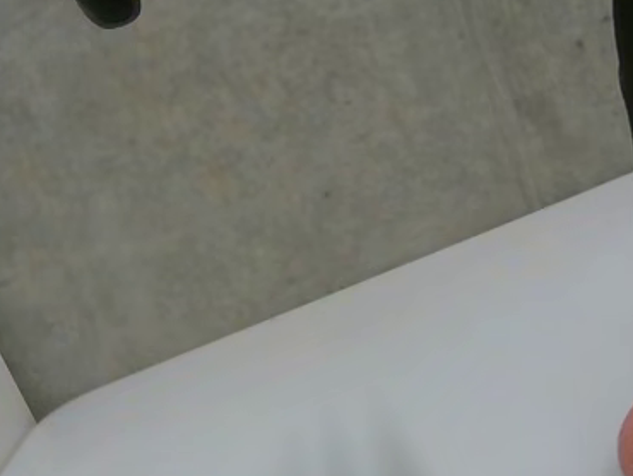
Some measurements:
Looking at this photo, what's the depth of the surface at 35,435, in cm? 67.2 centimetres
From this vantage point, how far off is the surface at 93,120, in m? 0.667 metres
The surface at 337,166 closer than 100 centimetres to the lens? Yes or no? Yes
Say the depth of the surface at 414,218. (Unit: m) 0.707 metres
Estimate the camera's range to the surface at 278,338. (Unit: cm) 66.2 centimetres
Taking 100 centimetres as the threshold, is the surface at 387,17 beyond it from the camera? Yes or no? No
